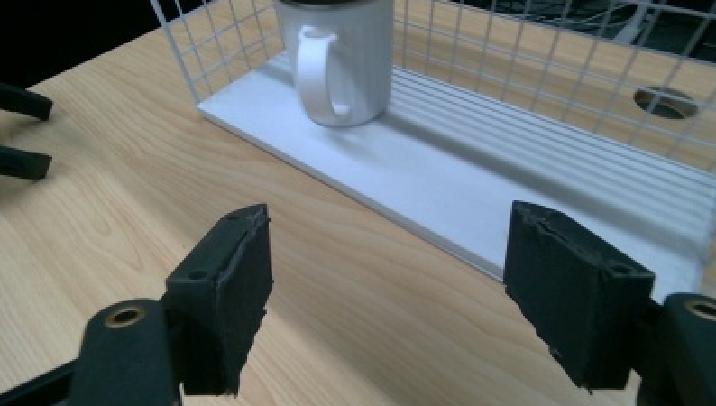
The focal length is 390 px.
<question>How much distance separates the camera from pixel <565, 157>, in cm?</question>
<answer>29.6</answer>
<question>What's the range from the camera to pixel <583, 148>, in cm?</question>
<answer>30.1</answer>
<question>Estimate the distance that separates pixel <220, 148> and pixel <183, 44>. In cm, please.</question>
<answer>22.1</answer>
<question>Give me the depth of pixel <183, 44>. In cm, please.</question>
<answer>47.8</answer>
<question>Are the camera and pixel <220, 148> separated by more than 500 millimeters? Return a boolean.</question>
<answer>false</answer>
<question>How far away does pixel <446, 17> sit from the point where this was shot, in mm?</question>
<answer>474</answer>
